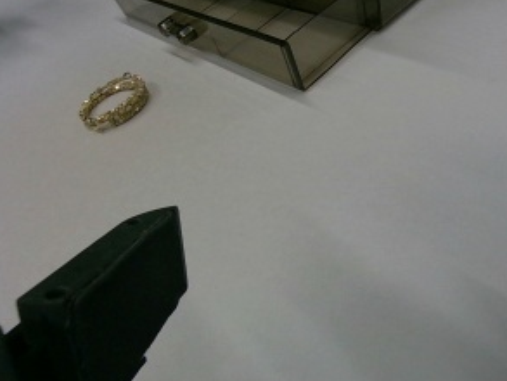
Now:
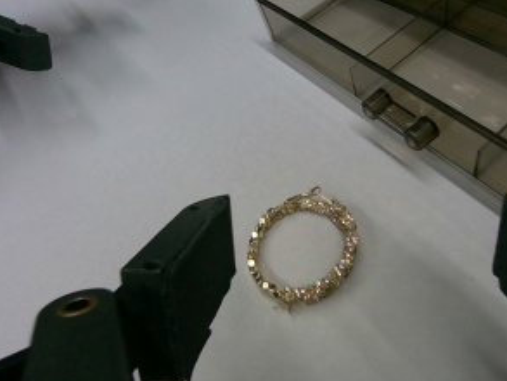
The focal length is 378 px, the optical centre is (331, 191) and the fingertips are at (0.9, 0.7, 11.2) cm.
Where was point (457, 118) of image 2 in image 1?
[200, 17]
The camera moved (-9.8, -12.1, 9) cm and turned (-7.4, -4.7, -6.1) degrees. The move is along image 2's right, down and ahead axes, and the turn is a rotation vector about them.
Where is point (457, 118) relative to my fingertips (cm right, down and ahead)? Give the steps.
In image 1: (200, 17)
Lens distortion: small
With the camera's turn undone = (200, 17) rotated by (7.4, 4.7, 6.1) degrees = (248, -53)
Shift in x = 248 - 457 = -209 px
Pixels from centre = 248 - 331 = -83 px
Depth = (focal length * move right - pixels from centre * move ahead) / shift = (378 * (-9.8) - (-83) * 9) / (-209) = (-3704.4 - (-747)) / (-209) = -2957.4 / (-209) = 14.2 cm
Right of the camera = (x - centre x) * depth / focal length = (457 - 331) * 14.2 / 378 = 4.7 cm
Down from the camera = (y - centre y) * depth / focal length = (118 - 191) * 14.2 / 378 = -2.7 cm
From the fingertips = (right, down, depth) - fingertips = (4.7, -2.7, 14.2) - (0.9, 0.7, 11.2) = (3.8, -3.4, 3.0) cm
Would closing now pinch that exact spot? no
